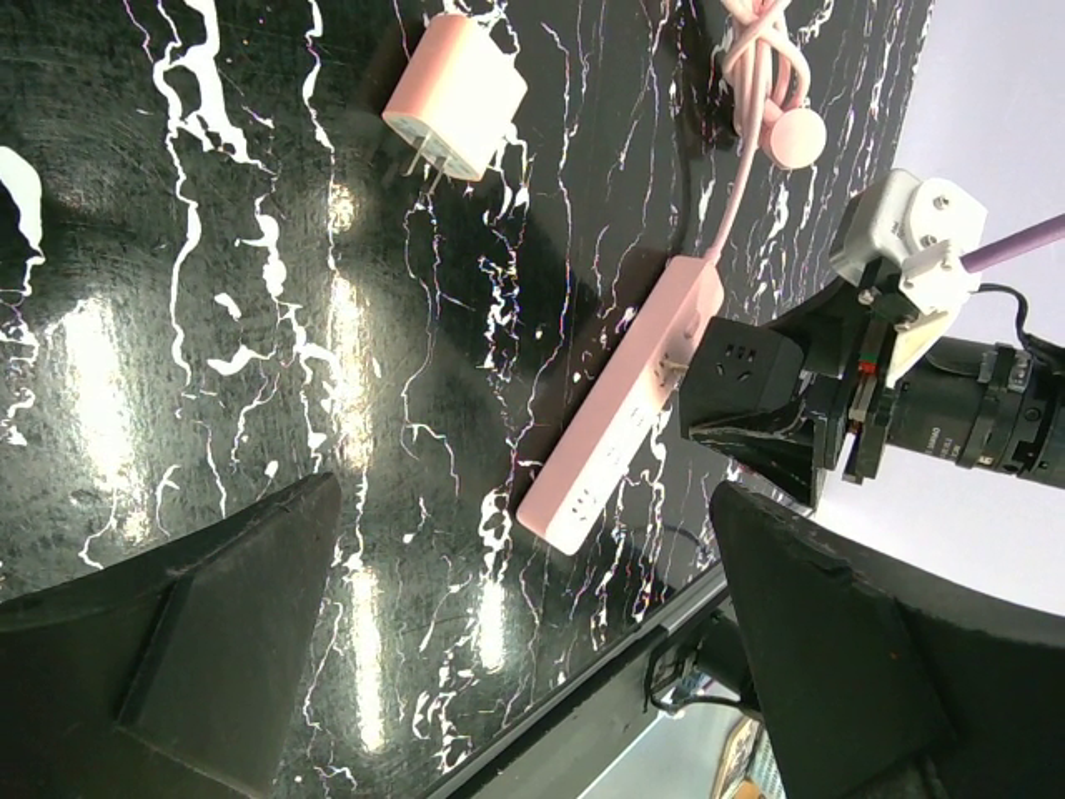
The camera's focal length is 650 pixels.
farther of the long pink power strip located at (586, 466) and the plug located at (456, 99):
the long pink power strip
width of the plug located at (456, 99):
4.4 centimeters
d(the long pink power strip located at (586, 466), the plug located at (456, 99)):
21.2 centimeters
